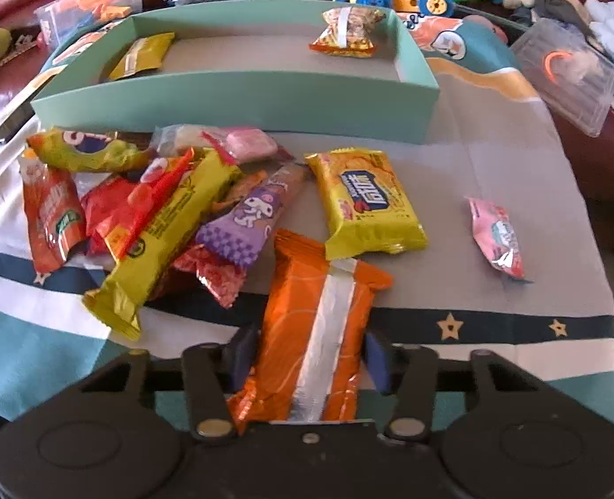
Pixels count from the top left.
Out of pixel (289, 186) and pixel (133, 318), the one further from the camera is pixel (289, 186).
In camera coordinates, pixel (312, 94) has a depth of 228mm.
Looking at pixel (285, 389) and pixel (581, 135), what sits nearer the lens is pixel (285, 389).
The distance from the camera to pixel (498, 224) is 203mm.
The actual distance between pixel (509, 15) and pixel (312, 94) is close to 963mm.
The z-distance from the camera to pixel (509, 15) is 665mm.
